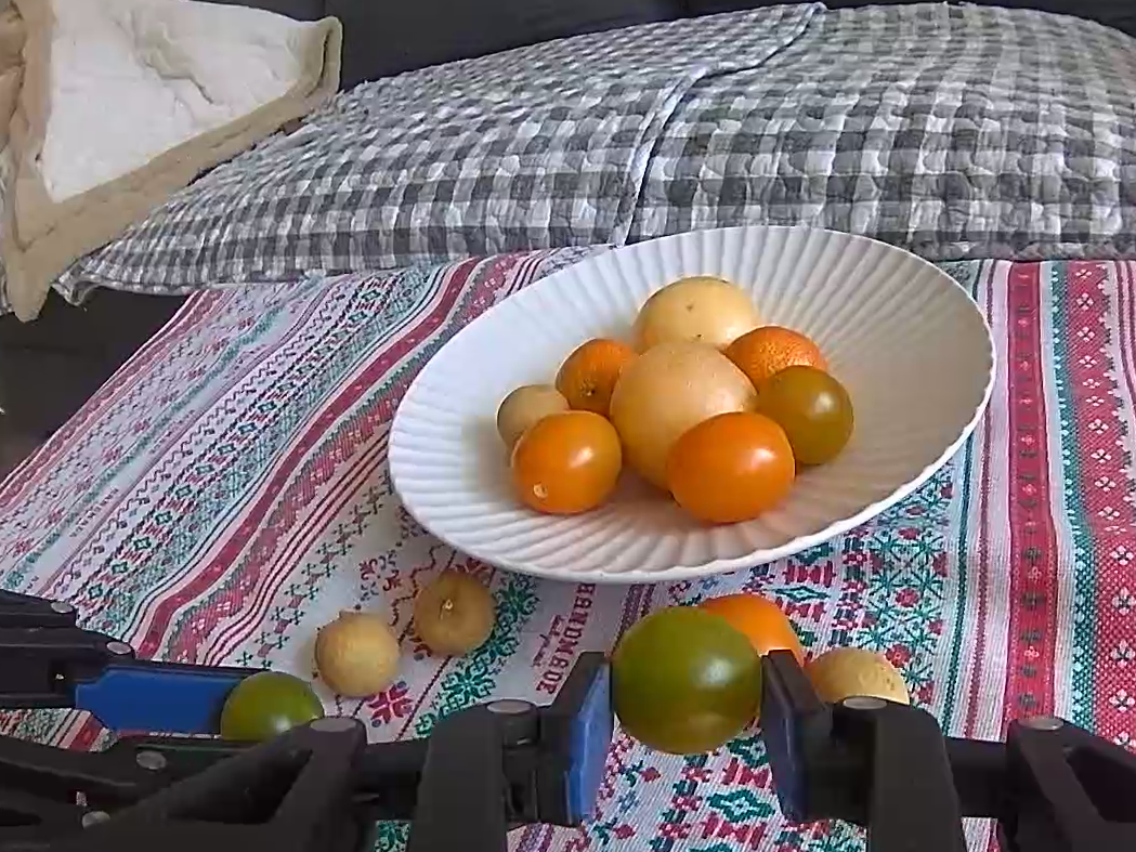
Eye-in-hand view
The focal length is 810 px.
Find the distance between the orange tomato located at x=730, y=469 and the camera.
22 cm
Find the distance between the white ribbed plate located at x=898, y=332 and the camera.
29 cm
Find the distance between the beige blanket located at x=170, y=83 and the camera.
102 cm
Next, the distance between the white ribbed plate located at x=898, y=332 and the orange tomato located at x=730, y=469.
10 cm
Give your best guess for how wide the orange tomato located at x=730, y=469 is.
4 cm
